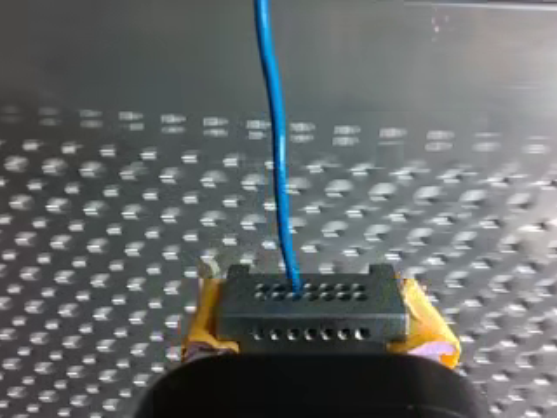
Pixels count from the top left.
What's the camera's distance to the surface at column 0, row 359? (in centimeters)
Approximately 31.0 cm.
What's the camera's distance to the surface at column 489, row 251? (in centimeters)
Approximately 23.7 cm.
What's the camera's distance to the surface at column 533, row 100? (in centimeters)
Approximately 21.3 cm.
